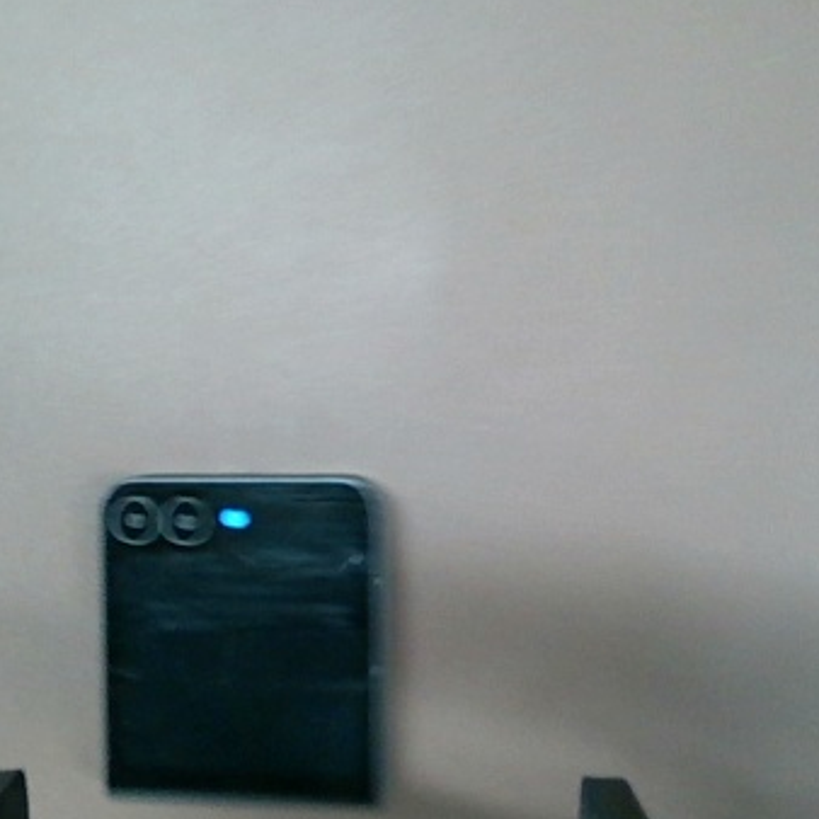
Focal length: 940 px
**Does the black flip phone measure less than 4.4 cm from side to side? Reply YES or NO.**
NO

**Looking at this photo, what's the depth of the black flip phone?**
24.2 cm

